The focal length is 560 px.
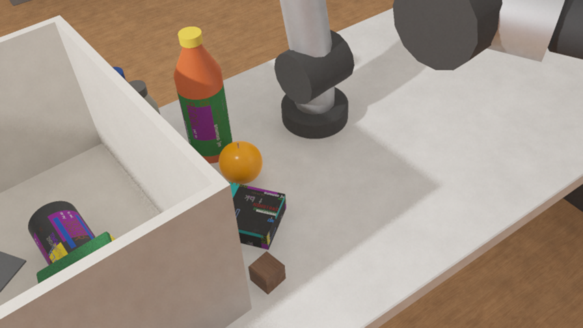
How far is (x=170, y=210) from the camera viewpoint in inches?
19.23

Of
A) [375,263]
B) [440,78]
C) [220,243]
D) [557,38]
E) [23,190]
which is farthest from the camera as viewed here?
[440,78]

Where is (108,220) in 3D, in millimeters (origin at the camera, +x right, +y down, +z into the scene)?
(-252, 78, 765)

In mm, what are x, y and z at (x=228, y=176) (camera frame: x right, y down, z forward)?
(-89, 18, 779)

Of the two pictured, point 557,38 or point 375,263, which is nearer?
point 557,38

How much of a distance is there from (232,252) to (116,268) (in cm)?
13.3

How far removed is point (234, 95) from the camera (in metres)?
0.952

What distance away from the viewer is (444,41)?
1.431 feet

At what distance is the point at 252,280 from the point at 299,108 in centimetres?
29.7

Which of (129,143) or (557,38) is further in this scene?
(129,143)

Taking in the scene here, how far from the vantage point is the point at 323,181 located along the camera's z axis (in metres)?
0.805

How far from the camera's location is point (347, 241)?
2.387 ft

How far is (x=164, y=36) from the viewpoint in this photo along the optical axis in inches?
100.57

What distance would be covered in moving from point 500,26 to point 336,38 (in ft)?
1.340

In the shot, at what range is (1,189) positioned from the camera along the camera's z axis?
808mm

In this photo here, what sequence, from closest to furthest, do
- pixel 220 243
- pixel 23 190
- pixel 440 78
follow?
pixel 220 243, pixel 23 190, pixel 440 78

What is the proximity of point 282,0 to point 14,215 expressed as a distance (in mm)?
477

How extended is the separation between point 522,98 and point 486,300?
808mm

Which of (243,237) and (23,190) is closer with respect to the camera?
(243,237)

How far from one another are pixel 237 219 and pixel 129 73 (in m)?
1.817

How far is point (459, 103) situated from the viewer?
91.5 cm

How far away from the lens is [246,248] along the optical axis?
727 mm

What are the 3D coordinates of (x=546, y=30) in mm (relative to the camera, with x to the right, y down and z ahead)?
(188, -98, 411)
